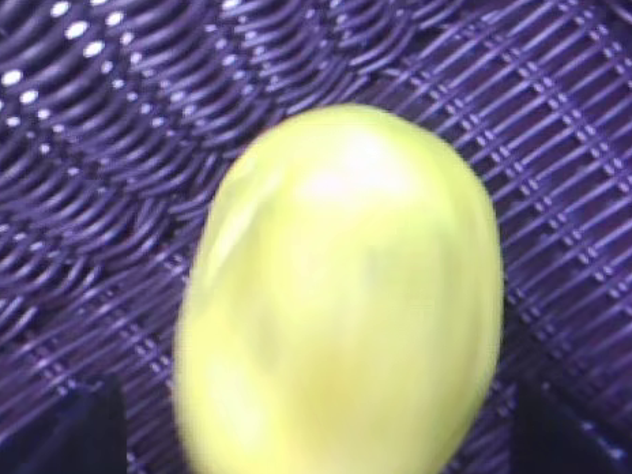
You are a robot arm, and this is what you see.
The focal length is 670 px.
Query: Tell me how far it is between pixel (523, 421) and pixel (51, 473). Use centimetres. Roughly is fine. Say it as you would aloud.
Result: seven centimetres
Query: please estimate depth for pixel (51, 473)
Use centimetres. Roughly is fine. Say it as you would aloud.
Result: nine centimetres
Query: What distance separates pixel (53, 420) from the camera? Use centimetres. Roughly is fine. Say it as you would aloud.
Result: ten centimetres
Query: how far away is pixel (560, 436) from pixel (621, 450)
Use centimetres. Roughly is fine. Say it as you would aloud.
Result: one centimetre
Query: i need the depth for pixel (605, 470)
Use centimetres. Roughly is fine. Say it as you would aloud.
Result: nine centimetres
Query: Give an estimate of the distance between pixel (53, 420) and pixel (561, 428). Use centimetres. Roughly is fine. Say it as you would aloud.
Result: seven centimetres
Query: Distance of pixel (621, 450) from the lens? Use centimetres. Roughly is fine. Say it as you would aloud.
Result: nine centimetres
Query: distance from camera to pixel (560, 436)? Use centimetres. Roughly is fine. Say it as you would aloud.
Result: ten centimetres
